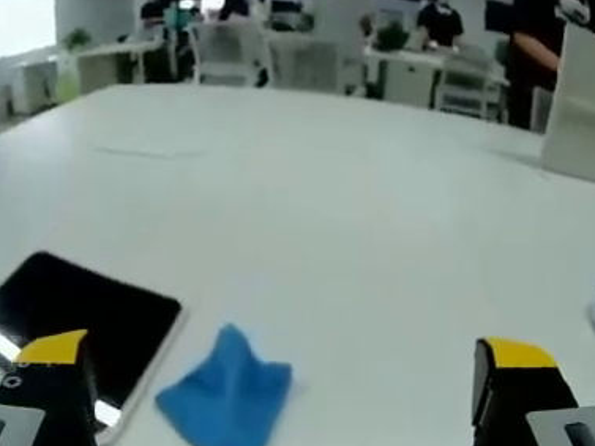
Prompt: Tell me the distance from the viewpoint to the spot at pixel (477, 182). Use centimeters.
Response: around 58.3 cm

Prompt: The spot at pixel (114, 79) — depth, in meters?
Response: around 3.576 m

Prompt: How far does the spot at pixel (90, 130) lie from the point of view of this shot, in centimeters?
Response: around 70.7 cm

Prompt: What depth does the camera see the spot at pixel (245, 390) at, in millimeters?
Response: around 228 mm

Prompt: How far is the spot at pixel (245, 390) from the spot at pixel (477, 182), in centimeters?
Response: around 56.4 cm

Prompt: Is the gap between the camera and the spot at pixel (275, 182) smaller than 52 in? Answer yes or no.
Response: yes

